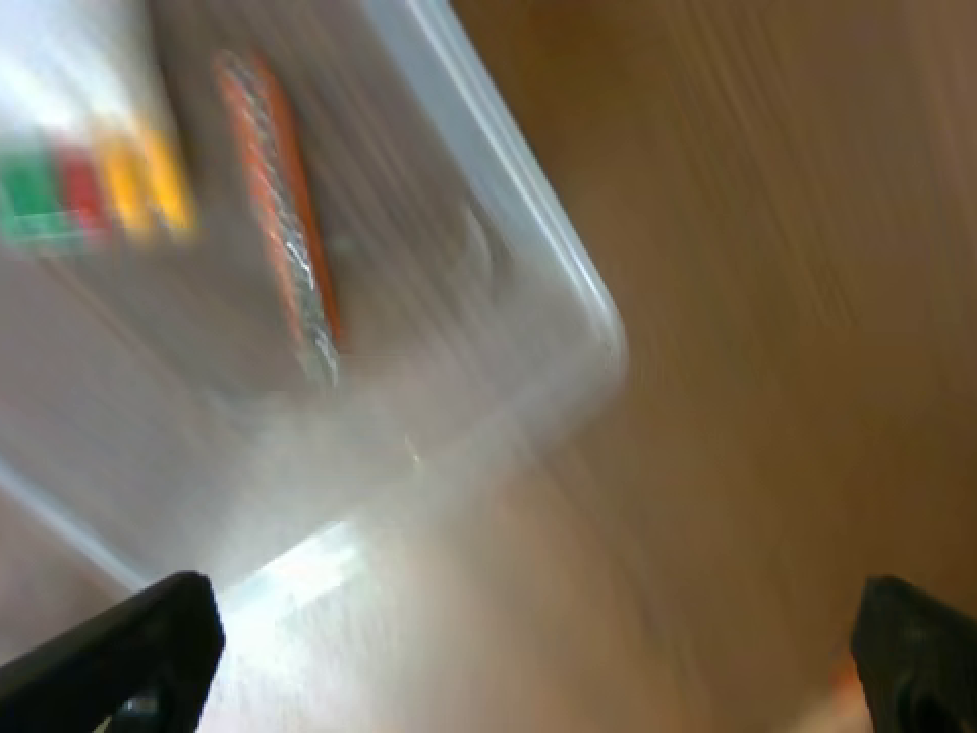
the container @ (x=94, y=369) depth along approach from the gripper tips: 0.179 m
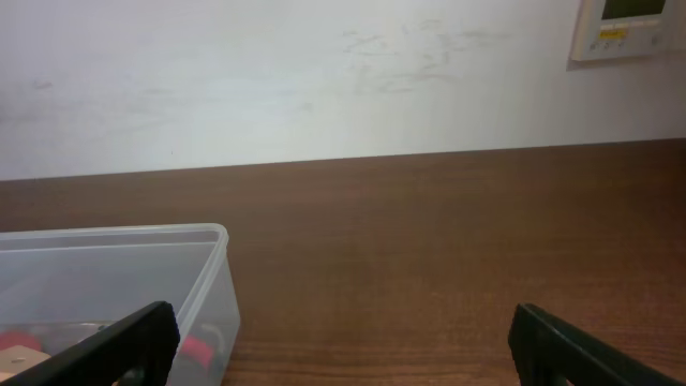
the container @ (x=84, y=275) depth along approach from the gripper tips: 0.177 m
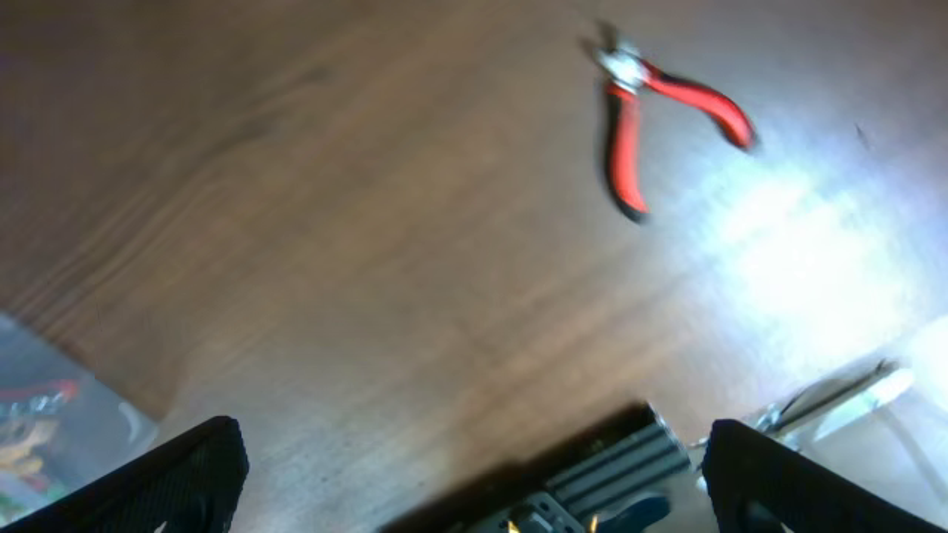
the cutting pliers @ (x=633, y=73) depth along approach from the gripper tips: 0.212 m
